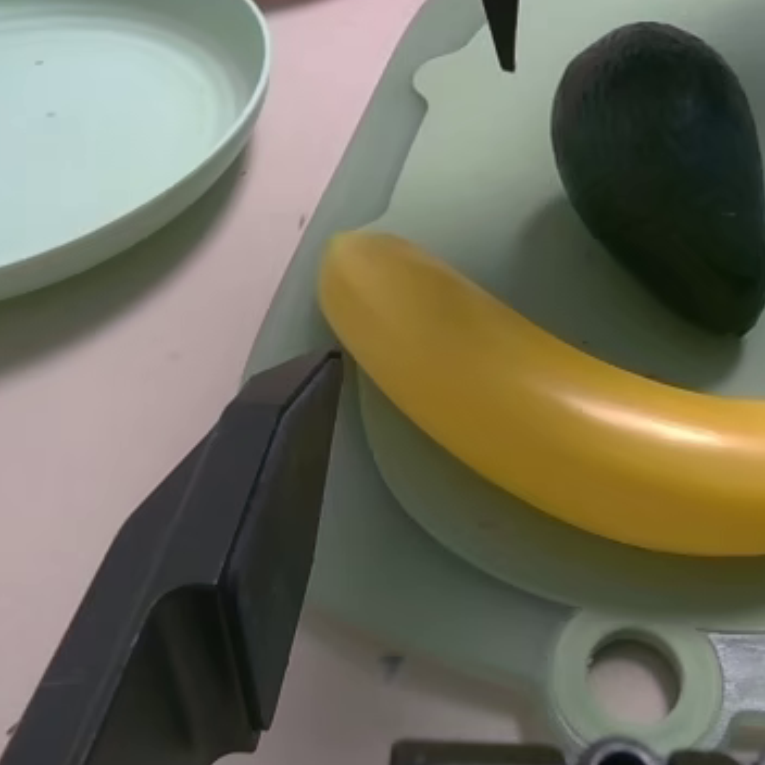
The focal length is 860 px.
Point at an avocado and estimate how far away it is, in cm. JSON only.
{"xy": [655, 146], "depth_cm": 22.1}
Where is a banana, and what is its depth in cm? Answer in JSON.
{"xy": [646, 463], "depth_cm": 18.0}
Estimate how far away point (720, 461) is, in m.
0.18
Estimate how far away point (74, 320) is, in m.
0.25
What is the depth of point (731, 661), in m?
0.18
